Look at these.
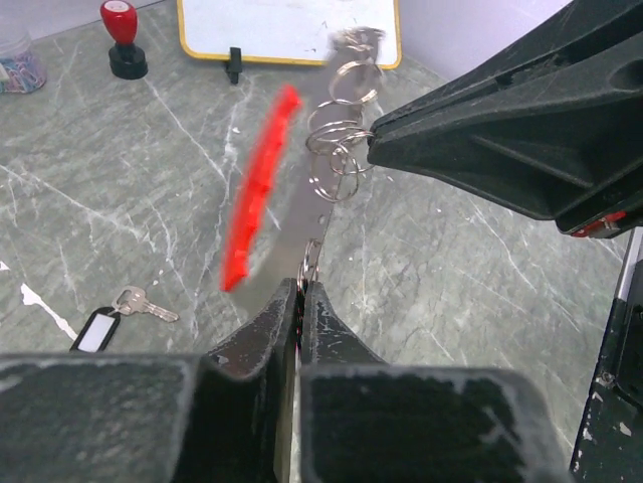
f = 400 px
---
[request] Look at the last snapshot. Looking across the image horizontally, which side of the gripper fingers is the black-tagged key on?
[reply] left
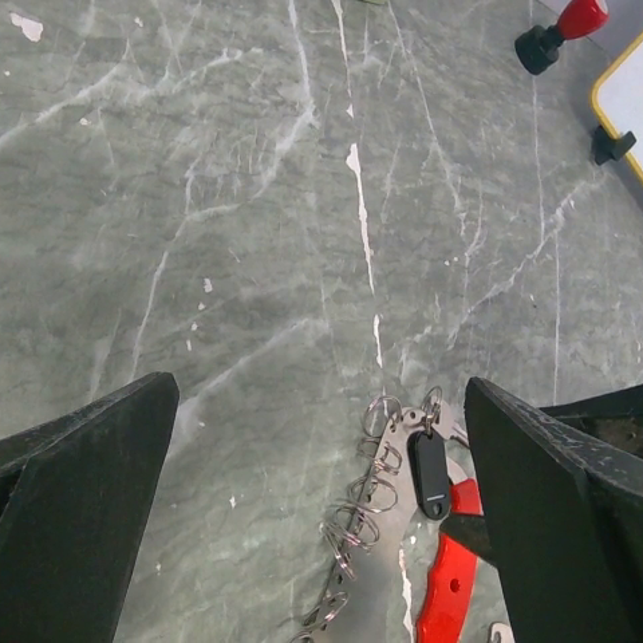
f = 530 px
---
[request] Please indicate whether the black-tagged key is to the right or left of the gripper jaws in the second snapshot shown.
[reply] right
